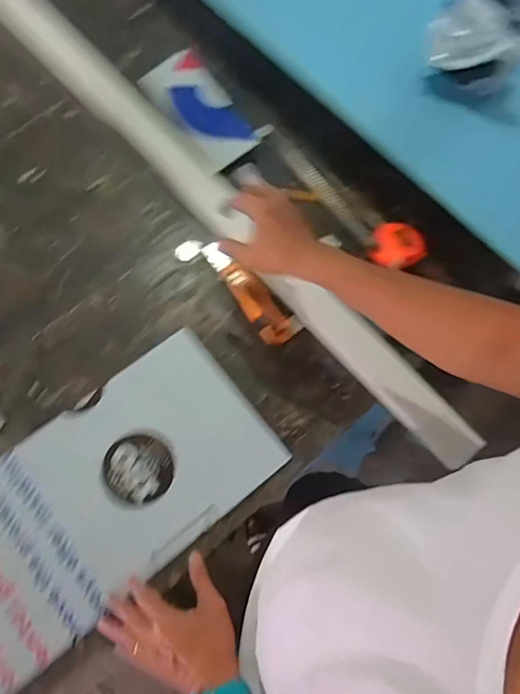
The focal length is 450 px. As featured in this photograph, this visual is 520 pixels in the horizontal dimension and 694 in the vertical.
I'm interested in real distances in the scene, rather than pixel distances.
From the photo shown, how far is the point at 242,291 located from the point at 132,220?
0.728 feet

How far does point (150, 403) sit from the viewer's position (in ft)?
2.032

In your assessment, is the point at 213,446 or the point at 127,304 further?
the point at 127,304

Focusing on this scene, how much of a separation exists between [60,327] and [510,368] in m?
0.583

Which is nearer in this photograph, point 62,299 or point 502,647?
point 502,647

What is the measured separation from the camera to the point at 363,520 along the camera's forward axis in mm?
377

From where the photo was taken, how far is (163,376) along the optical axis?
0.632 metres

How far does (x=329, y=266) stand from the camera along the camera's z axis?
0.524m

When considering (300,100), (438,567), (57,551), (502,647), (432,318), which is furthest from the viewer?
(300,100)

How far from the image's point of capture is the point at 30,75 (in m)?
0.920

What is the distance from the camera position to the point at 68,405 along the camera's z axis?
62.0 centimetres

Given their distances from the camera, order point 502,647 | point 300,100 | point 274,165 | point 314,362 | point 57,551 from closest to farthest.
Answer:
point 502,647
point 57,551
point 314,362
point 274,165
point 300,100

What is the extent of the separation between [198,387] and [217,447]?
0.288 ft

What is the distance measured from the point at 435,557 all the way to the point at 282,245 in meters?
0.356

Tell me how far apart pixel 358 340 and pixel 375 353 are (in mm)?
29

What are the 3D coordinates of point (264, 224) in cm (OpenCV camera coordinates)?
(0.2, -13.6, 52.5)

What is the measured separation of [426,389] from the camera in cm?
63.5

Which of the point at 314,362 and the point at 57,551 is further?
the point at 314,362

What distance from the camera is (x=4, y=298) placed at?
0.673 meters

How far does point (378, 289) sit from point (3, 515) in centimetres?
54.7

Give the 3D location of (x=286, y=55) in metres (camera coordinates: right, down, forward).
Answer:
(0.058, -0.715, 1.176)

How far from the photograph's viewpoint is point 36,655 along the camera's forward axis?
19.77 inches

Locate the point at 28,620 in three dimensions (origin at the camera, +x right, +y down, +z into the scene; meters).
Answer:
(-0.287, 0.338, 0.520)
